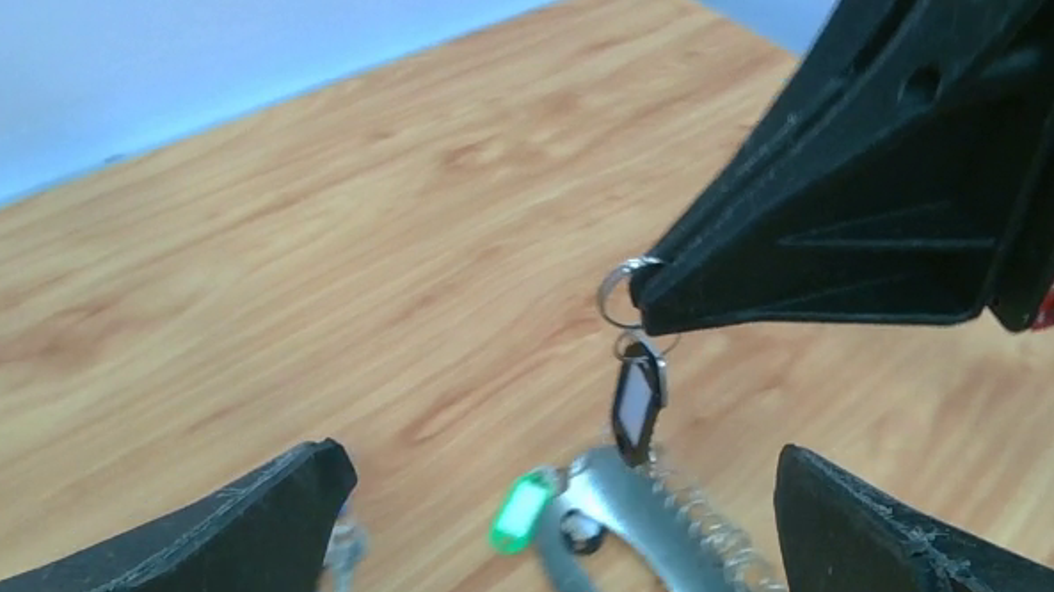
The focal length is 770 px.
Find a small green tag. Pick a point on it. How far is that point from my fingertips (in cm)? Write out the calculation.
Where the fingertips would meet: pixel (552, 460), depth ~ 14.9 cm
Small green tag: pixel (532, 491), depth ~ 41.8 cm
Ahead = object depth - fingertip depth = 41.8 - 14.9 = 26.9 cm
Right of the fingertips ~ -1.3 cm
Down from the fingertips ~ 4.8 cm
Straight-line distance = sqrt(ahead**2 + right**2 + down**2) = sqrt(26.9**2 + (-1.3)**2 + 4.8**2) = 27.4 cm
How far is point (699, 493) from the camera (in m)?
0.428
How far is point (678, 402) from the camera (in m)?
0.470
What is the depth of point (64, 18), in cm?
52.1
